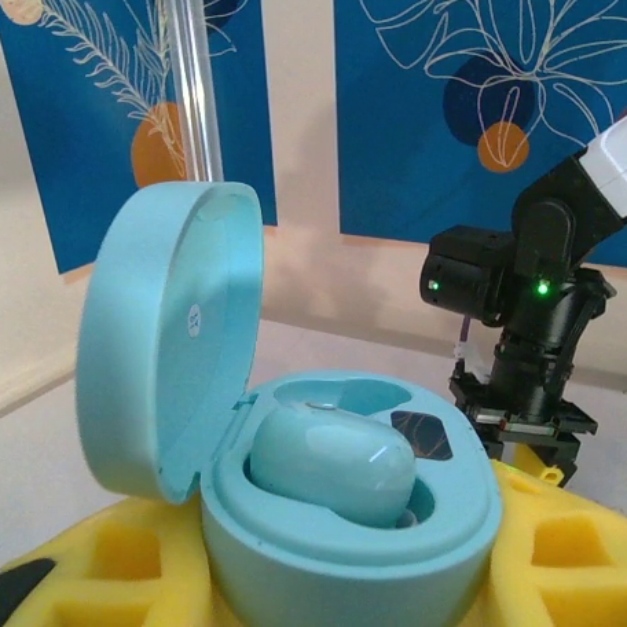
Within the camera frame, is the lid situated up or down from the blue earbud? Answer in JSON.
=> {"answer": "up"}
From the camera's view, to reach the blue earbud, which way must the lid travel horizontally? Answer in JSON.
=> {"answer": "right"}
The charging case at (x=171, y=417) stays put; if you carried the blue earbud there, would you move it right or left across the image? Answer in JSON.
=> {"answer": "left"}
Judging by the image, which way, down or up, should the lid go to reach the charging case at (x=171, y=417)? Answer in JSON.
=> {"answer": "down"}
